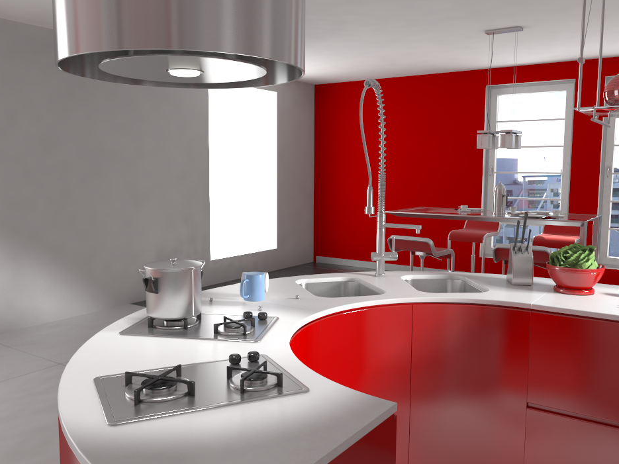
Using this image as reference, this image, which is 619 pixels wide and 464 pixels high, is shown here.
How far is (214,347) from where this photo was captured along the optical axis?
1.70 m

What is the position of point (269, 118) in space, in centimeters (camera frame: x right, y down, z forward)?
(-54, -154, 791)

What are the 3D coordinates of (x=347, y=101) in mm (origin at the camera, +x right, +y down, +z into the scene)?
(529, -1830, 8244)

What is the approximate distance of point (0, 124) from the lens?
480cm

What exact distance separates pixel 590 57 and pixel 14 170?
5.90m

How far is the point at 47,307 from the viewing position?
5.25 meters

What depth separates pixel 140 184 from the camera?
6.03 m

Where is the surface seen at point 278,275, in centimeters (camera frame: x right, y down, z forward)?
(-41, 56, 769)

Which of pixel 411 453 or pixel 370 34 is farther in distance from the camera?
pixel 370 34

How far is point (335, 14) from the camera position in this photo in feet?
15.2

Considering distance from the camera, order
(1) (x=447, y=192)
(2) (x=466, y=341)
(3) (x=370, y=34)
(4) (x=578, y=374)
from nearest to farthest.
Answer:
(4) (x=578, y=374) < (2) (x=466, y=341) < (3) (x=370, y=34) < (1) (x=447, y=192)

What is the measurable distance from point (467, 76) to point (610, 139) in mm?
1807

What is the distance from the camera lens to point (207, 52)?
144cm

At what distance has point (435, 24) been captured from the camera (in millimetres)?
4928

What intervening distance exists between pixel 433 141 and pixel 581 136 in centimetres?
175

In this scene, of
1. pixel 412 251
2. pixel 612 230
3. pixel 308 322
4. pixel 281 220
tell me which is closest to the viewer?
pixel 308 322

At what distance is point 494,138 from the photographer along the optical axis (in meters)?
5.30

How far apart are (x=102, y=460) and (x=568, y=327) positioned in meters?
1.78

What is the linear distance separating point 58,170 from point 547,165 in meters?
5.34

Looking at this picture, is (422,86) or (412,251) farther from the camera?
(422,86)

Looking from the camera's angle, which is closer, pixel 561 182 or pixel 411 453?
pixel 411 453

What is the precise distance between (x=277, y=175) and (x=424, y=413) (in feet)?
19.0

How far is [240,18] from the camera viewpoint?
4.26 ft
